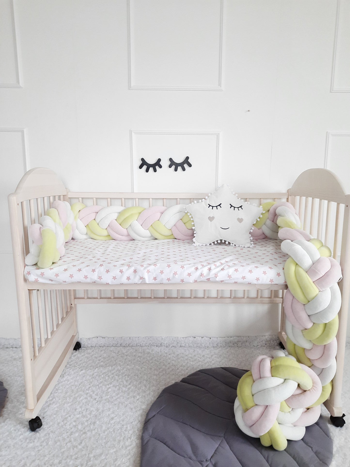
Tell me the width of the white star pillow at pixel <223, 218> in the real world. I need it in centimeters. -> approx. 34.1 cm
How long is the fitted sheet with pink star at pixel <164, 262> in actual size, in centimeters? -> approx. 112.0 cm
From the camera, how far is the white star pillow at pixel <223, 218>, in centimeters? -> approx. 217.2 cm
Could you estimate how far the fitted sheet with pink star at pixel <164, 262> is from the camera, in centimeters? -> approx. 183.5 cm
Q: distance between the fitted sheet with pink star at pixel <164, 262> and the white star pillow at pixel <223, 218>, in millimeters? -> approx. 491 mm
